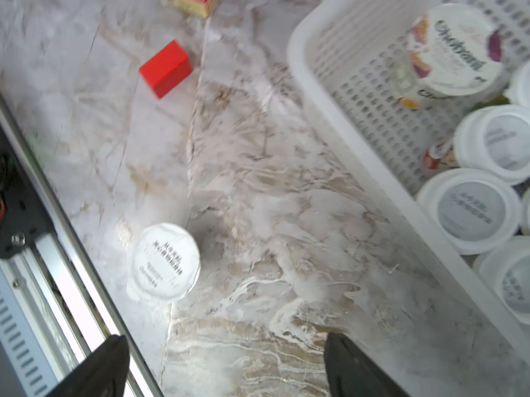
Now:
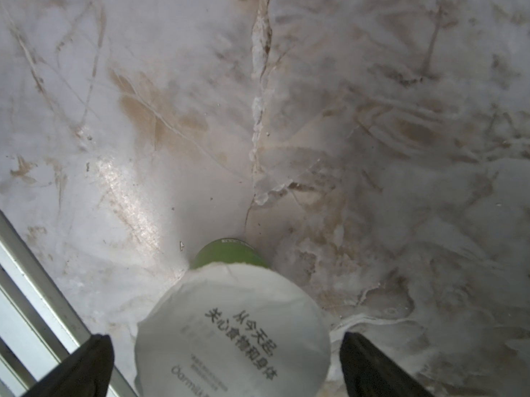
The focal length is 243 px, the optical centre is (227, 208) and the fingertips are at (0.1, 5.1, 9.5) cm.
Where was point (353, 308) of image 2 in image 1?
[248, 273]
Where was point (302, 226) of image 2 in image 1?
[215, 228]
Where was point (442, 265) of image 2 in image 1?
[293, 246]
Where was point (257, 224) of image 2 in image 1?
[192, 228]
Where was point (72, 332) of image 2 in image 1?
[98, 291]
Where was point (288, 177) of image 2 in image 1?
[206, 204]
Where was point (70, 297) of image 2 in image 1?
[99, 270]
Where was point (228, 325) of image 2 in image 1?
[161, 249]
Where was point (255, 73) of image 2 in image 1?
[188, 160]
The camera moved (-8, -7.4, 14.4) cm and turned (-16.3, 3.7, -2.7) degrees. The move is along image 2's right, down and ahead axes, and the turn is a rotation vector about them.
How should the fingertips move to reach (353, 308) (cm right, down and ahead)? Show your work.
Same point in image 1: (248, 273)
Lens distortion: small
Corrected for the turn = (248, 273) rotated by (16.3, -3.7, 2.7) degrees = (230, 203)
Shift in x = 230 - 353 = -123 px
Pixels from centre = 230 - 227 = 3 px
Depth = (focal length * move right - pixels from centre * move ahead) / shift = (243 * (-8) - 3 * 14.4) / (-123) = (-1944 - 43.2) / (-123) = -1987.2 / (-123) = 16.2 cm
Right of the camera ~ 8.5 cm
Down from the camera ~ 6.2 cm
Offset = (right, down, depth) - fingertips = (8.5, 6.2, 16.2) - (0.1, 5.1, 9.5) = (8.4, 1.1, 6.7) cm
Between the fingers? no
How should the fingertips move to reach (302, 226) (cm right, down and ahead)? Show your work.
Same point in image 1: (215, 228)
Lens distortion: small
Corrected for the turn = (215, 228) rotated by (16.3, -3.7, 2.7) degrees = (199, 157)
Shift in x = 199 - 302 = -103 px
Pixels from centre = 199 - 227 = -28 px
Depth = (focal length * move right - pixels from centre * move ahead) / shift = (243 * (-8) - (-28) * 14.4) / (-103) = (-1944 - (-403.2)) / (-103) = -1540.8 / (-103) = 15.0 cm
Right of the camera = (x - centre x) * depth / focal length = (302 - 227) * 15.0 / 243 = 4.6 cm
Down from the camera = (y - centre y) * depth / focal length = (226 - 208) * 15.0 / 243 = 1.1 cm
Offset = (right, down, depth) - fingertips = (4.6, 1.1, 15.0) - (0.1, 5.1, 9.5) = (4.5, -4.0, 5.5) cm
Between the fingers? no
